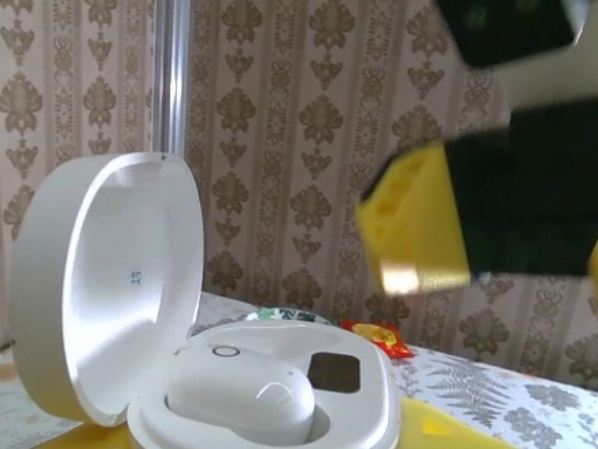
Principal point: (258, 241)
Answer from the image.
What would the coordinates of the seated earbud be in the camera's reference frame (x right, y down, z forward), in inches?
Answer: (0.0, 0.8, 2.7)
